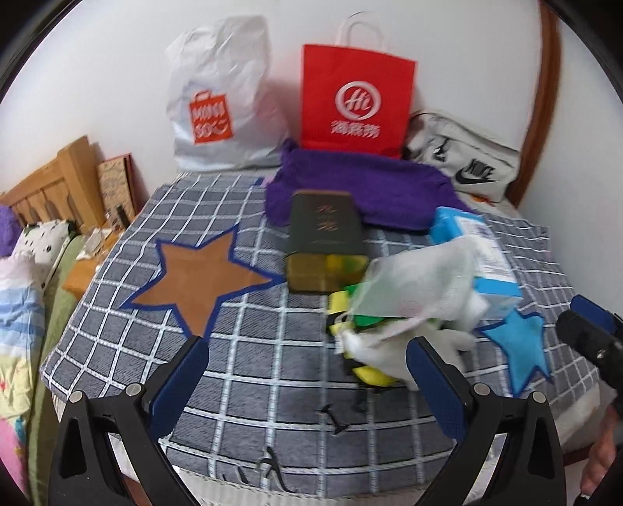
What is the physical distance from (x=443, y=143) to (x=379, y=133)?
157 millimetres

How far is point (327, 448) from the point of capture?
153 mm

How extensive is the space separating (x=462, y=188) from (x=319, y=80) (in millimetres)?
405

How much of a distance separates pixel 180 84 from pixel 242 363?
46.3cm

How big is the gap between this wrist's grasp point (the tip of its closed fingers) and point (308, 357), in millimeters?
91

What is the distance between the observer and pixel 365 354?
172 millimetres

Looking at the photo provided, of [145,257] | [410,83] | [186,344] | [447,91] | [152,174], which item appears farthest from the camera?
[152,174]

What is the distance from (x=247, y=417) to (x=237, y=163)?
432 millimetres

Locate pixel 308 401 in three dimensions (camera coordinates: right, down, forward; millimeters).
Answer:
(1, 111, 182)

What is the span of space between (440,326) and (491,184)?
0.486 meters

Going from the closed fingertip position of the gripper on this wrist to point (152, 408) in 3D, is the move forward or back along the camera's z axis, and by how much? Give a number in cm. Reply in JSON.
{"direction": "back", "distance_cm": 7.5}

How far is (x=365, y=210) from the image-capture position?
320mm

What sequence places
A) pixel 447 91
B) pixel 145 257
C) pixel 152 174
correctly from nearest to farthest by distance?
pixel 145 257, pixel 447 91, pixel 152 174

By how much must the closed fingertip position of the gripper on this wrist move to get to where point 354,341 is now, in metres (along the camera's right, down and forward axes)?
(0.037, 0.022, 0.051)

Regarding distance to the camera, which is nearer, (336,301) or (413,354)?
(413,354)

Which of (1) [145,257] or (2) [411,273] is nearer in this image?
(2) [411,273]

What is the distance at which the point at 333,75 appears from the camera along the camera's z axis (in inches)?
13.55

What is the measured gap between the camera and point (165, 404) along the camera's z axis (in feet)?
0.207

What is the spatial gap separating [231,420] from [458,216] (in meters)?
0.367

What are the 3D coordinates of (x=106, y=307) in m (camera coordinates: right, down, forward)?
(-0.244, 0.046, 0.213)

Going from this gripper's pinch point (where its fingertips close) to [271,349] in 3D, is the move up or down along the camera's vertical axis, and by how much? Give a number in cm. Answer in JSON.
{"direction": "down", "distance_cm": 3.9}

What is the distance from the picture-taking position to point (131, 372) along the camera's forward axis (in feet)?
0.568

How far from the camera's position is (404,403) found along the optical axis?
0.182 meters

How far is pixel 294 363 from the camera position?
0.205 metres

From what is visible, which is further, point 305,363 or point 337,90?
point 337,90

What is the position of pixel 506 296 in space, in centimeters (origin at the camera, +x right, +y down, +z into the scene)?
(22.9, 3.0, 20.3)

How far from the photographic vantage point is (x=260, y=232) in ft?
1.033
